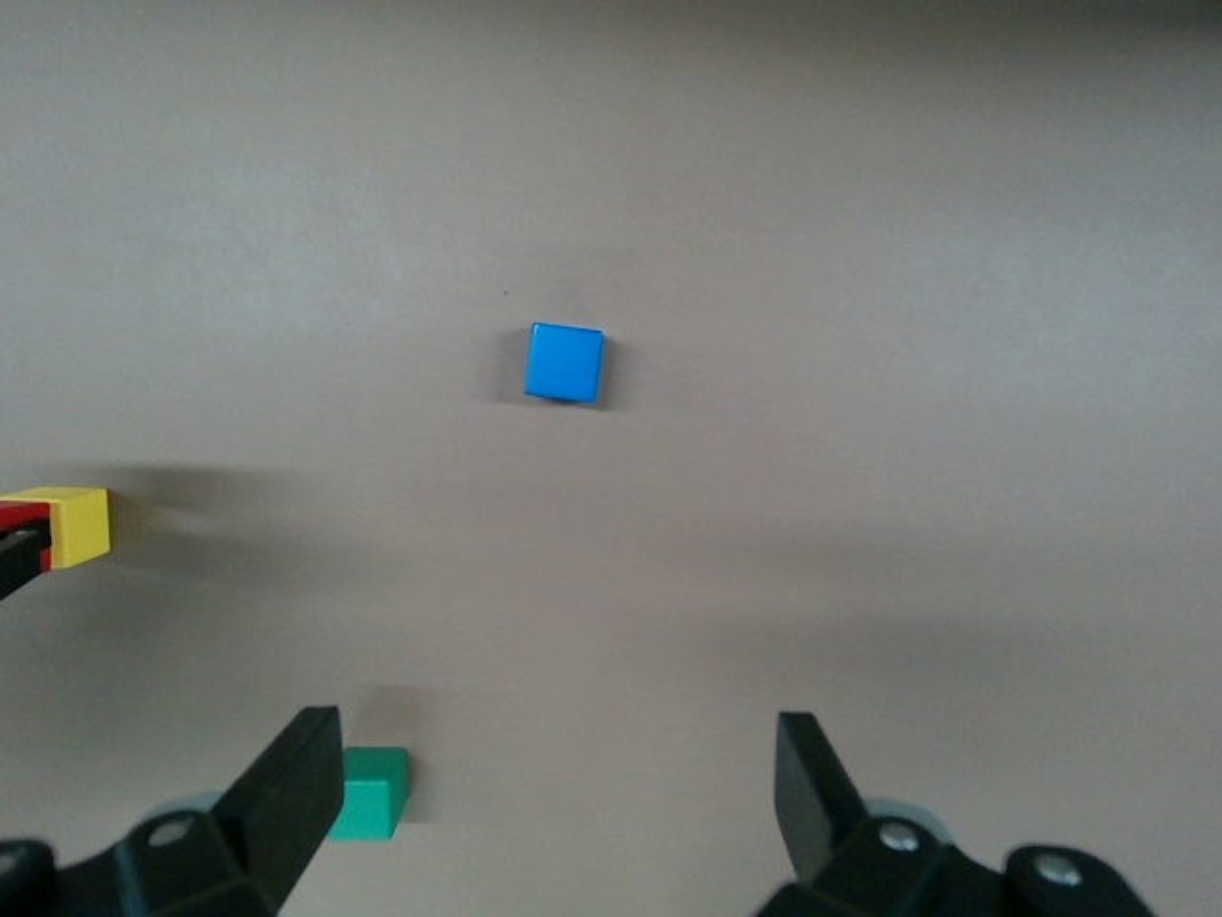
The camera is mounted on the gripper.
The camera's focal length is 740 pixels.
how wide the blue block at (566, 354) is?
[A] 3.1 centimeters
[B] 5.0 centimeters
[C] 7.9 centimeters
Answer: B
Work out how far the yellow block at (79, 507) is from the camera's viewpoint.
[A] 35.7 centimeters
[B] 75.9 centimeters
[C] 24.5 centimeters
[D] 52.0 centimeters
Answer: D
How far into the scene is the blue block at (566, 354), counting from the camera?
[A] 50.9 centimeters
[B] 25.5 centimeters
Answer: A
